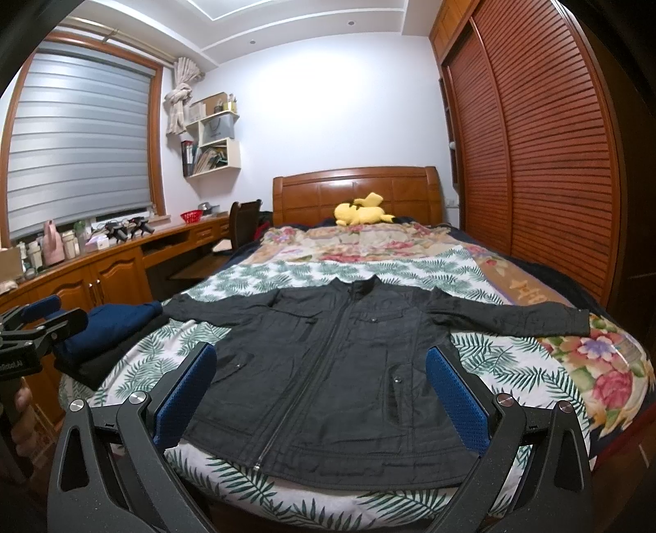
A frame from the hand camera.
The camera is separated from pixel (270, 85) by 1.90m.
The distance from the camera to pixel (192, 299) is 0.79m.
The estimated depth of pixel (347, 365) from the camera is 0.44m.
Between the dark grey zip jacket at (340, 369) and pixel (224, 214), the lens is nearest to the dark grey zip jacket at (340, 369).
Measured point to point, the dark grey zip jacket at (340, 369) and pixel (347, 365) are 0.02m apart.
